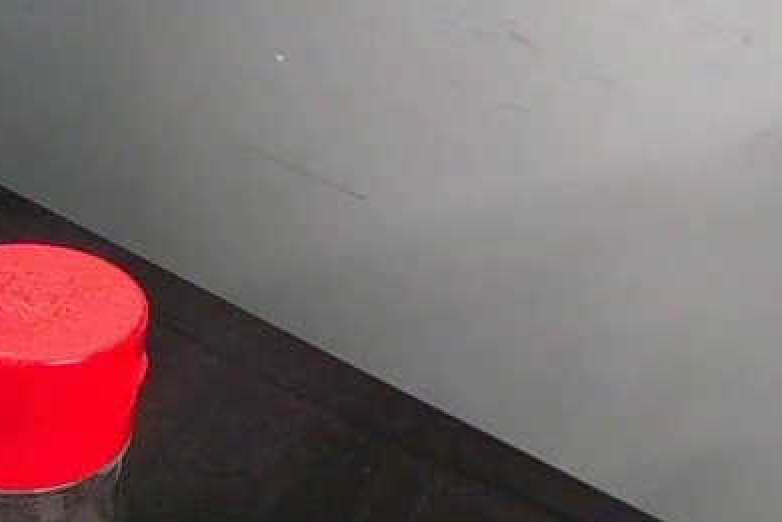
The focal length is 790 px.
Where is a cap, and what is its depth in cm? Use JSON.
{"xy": [19, 361], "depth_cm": 9.5}
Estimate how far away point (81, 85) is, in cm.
76.9
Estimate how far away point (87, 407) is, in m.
0.103
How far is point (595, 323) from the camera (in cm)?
68.6
